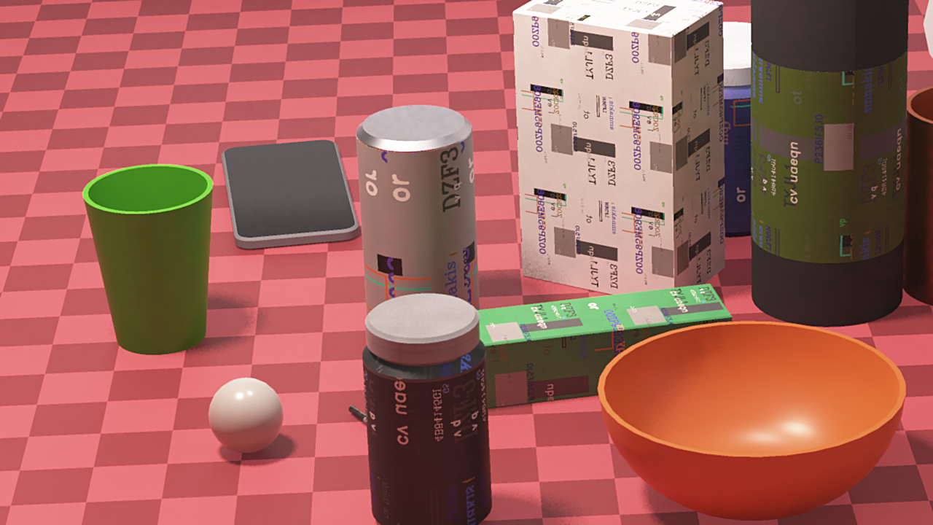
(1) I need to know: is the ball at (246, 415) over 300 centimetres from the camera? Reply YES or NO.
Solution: NO
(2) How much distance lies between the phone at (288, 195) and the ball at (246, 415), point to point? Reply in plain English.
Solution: Approximately 35 centimetres.
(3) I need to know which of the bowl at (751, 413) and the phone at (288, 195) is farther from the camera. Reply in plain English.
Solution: The phone is farther.
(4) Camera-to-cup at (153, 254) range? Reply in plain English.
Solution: It's 164 centimetres away.
